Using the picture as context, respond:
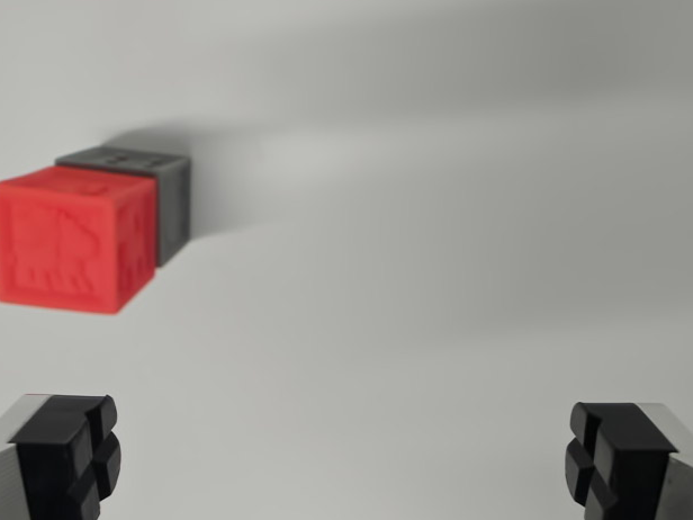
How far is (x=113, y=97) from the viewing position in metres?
0.337

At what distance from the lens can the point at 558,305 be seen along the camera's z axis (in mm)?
365

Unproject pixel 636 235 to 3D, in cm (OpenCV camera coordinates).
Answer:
(17.8, -1.5, 35.0)

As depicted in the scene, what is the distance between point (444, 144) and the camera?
33.8 centimetres

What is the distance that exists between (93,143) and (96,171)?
0.060 m

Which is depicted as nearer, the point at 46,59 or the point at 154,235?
the point at 154,235

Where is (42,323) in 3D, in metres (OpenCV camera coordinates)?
(-0.201, 0.042, 0.381)

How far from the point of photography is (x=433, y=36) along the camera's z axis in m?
0.321

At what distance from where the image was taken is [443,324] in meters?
0.371

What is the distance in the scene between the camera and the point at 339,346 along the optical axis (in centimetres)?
37.8

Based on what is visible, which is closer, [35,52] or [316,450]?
[35,52]

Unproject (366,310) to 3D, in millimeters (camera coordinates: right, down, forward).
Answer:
(13, 33, 370)

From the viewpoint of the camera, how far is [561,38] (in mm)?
319

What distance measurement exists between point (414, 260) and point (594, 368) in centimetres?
14.2

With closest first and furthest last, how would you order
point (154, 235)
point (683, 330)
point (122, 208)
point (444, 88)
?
point (122, 208) < point (154, 235) < point (444, 88) < point (683, 330)

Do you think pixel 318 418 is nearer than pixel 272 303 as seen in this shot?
No

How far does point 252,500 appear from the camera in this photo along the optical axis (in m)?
0.417

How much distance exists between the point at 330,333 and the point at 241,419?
0.296 feet

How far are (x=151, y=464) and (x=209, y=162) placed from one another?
0.222 metres

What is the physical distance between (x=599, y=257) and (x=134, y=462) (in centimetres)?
34.6

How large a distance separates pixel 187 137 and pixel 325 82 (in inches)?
3.49

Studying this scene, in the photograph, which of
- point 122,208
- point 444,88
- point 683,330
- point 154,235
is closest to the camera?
point 122,208

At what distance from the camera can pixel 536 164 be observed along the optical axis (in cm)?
33.9
